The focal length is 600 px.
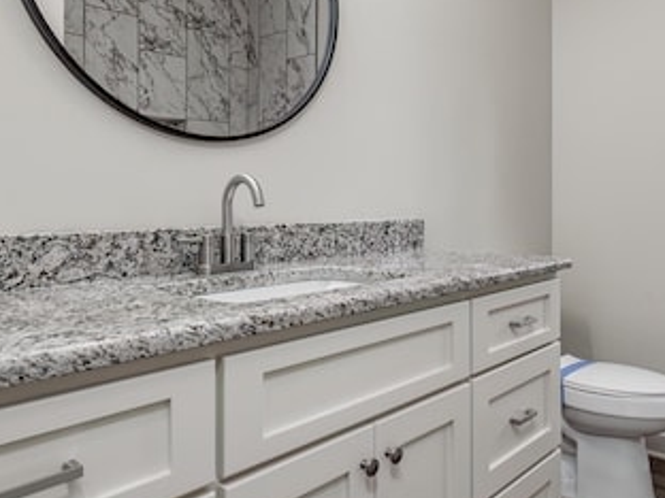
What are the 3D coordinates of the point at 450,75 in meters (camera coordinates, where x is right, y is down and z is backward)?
(0.44, -0.64, -2.10)

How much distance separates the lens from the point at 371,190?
1866 millimetres

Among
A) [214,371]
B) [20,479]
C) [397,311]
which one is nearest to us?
[20,479]

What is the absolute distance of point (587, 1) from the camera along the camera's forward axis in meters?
2.44

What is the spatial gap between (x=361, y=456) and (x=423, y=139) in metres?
1.24

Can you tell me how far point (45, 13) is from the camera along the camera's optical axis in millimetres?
1247

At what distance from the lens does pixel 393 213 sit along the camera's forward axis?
193cm

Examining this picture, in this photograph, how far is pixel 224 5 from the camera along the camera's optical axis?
1538mm

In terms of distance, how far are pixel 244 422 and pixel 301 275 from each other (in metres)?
0.62

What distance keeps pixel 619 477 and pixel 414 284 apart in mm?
1355

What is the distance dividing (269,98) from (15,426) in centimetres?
108

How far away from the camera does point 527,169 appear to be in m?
2.48

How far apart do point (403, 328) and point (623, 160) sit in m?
1.73

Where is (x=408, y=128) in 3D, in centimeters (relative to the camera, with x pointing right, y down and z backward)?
(26, -41, -197)

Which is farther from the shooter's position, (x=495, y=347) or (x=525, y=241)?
(x=525, y=241)

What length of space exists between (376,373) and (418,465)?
0.76 feet

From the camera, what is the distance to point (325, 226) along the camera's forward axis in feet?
5.62

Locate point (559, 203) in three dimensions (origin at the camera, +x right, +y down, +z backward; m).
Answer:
(1.05, -0.21, -2.60)

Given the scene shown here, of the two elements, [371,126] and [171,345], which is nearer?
[171,345]

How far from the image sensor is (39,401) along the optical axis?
728mm

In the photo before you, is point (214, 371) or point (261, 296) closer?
point (214, 371)

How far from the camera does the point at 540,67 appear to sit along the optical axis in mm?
2521

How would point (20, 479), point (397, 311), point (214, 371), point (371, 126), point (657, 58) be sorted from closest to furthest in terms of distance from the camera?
point (20, 479), point (214, 371), point (397, 311), point (371, 126), point (657, 58)
